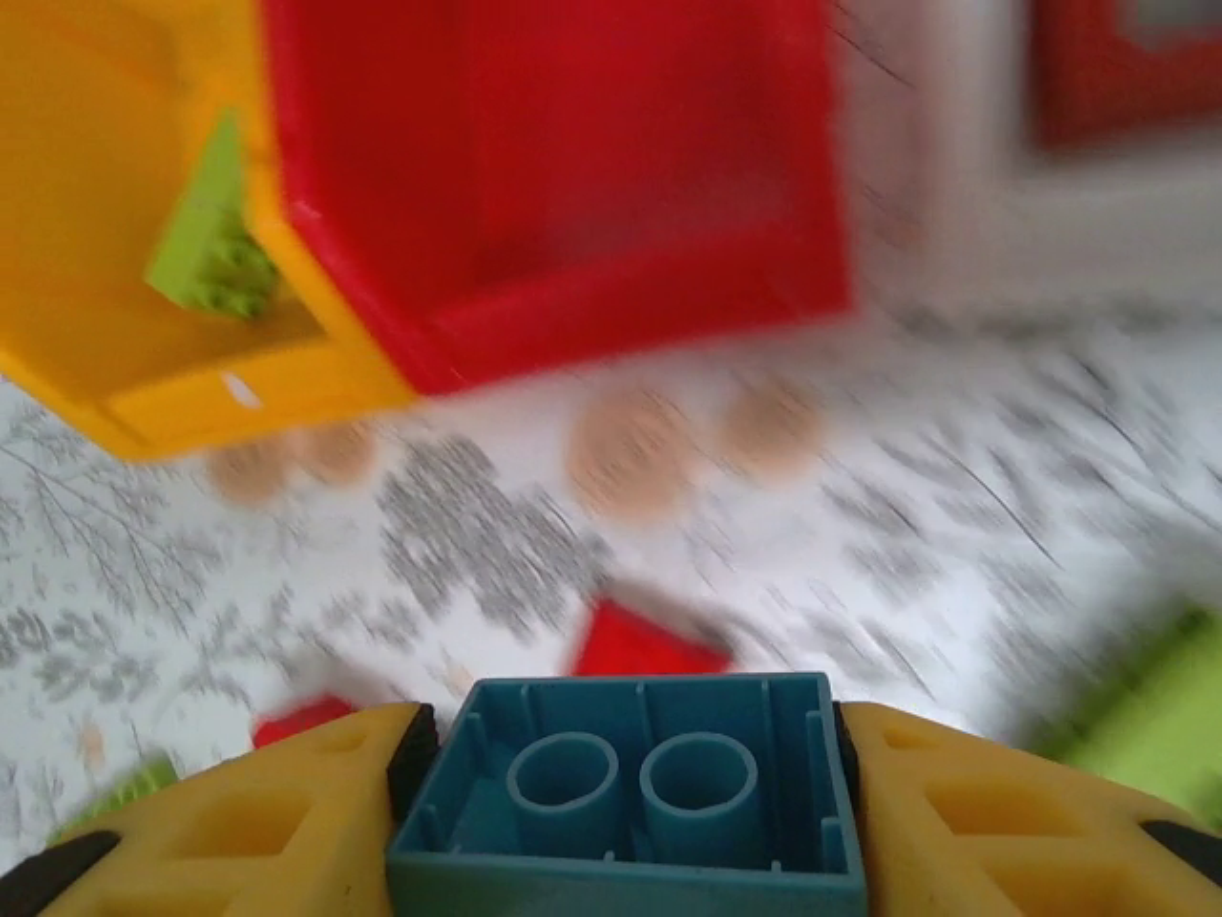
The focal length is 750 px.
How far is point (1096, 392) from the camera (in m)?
0.184
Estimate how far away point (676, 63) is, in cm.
21.8
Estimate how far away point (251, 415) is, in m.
0.231
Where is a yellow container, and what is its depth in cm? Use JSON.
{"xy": [117, 86], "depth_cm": 25.7}
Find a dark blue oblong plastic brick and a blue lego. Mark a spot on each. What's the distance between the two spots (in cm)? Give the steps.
Dark blue oblong plastic brick: pixel (701, 774), depth ≈ 8.4 cm
Blue lego: pixel (592, 797), depth ≈ 7.8 cm
Difference across the image ≈ 1.2 cm
Depth difference = 8.4 - 7.8 = 0.6 cm
Straight-line distance = sqrt(difference across the image^2 + depth difference^2) = sqrt(1.2^2 + 0.6^2) = 1.3 cm
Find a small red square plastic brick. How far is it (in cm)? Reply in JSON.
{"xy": [625, 644], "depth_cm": 20.6}
